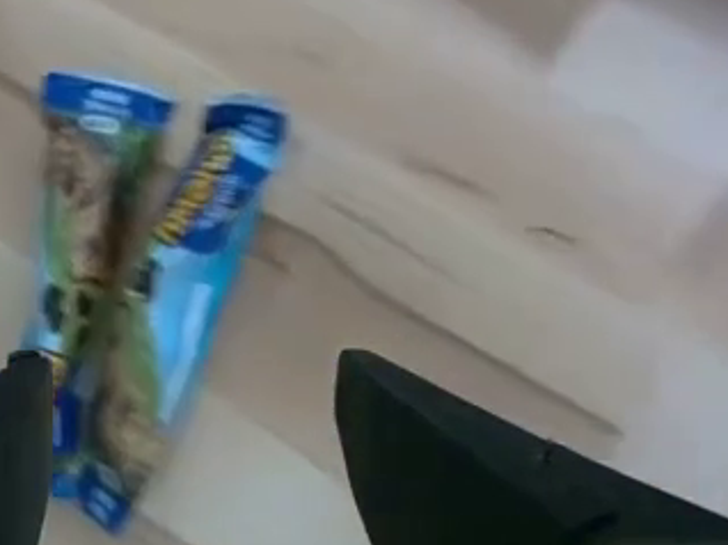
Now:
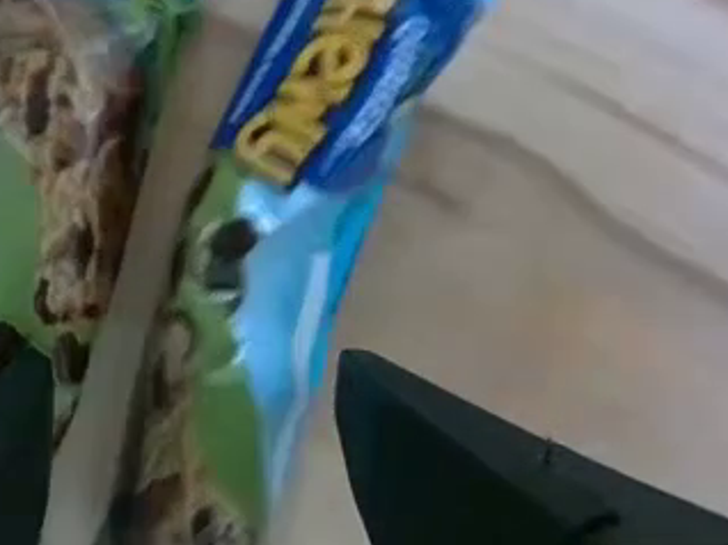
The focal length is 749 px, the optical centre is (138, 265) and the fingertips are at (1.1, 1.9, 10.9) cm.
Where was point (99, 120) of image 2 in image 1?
[100, 186]
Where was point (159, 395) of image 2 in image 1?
[110, 340]
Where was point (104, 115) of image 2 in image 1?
[102, 184]
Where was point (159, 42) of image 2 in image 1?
[132, 152]
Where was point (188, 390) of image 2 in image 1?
[124, 339]
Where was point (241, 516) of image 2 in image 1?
[146, 399]
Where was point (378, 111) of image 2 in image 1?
[217, 214]
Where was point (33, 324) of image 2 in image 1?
[65, 282]
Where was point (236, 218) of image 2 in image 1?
[150, 258]
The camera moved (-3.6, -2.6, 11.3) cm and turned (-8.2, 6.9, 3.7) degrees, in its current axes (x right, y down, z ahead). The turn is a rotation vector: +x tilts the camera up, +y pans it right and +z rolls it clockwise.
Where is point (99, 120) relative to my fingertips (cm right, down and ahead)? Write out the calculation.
In image 1: (100, 186)
Lens distortion: small
With the camera's turn undone = (100, 186) rotated by (8.2, -6.9, -3.7) degrees = (-3, 79)
Disparity in x = -3 − 99 = -102 px
Pixels from centre = -3 − 138 = -141 px
Depth = (focal length × move right − pixels from centre × move ahead) ÷ disparity = (749 × (-3.6) − (-141) × 11.3) ÷ (-102) = (-2696.4 − (-1593.3)) ÷ (-102) = -1103.1 ÷ (-102) = 10.8 cm
Right of the camera = (x − centre x) × depth ÷ focal length = (99 − 138) × 10.8 ÷ 749 = -0.6 cm
Down from the camera = (y − centre y) × depth ÷ focal length = (120 − 265) × 10.8 ÷ 749 = -2.1 cm
From the fingertips = (right, down, depth) − fingertips = (-0.6, -2.1, 10.8) − (1.1, 1.9, 10.9) = (-1.7, -4.0, -0.1) cm
Would closing now pinch that exact spot? no
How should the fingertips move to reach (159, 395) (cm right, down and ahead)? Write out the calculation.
In image 1: (110, 340)
Lens distortion: small
With the camera's turn undone = (110, 340) rotated by (8.2, -6.9, -3.7) degrees = (21, 237)
Disparity in y = 237 − 395 = -158 px
Pixels from centre = 237 − 265 = -28 px
Depth = (focal length × move down − pixels from centre × move ahead) ÷ disparity = (749 × (-2.6) − (-28) × 11.3) ÷ (-158) = (-1947.4 − (-316.4)) ÷ (-158) = -1631 ÷ (-158) = 10.3 cm
Right of the camera = (x − centre x) × depth ÷ focal length = (159 − 138) × 10.3 ÷ 749 = 0.3 cm
Down from the camera = (y − centre y) × depth ÷ focal length = (395 − 265) × 10.3 ÷ 749 = 1.8 cm
From the fingertips = (right, down, depth) − fingertips = (0.3, 1.8, 10.3) − (1.1, 1.9, 10.9) = (-0.8, -0.1, -0.6) cm
Would closing now pinch that exact spot? yes
